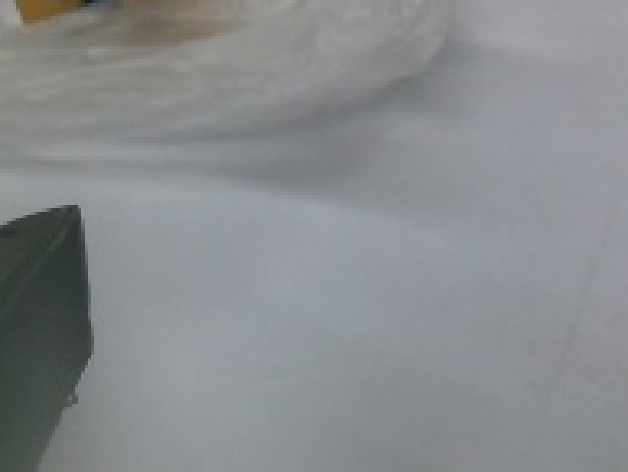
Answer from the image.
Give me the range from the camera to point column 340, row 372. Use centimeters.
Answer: The depth is 19.7 centimeters.
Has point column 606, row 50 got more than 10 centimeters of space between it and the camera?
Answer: Yes.
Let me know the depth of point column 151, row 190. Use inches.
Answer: About 10.4 inches.
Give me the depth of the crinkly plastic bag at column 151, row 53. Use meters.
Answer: Estimated at 0.292 meters.
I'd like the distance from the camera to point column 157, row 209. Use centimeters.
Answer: That's 25.6 centimeters.
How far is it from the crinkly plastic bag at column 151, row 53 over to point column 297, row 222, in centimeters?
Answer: Around 10.8 centimeters.
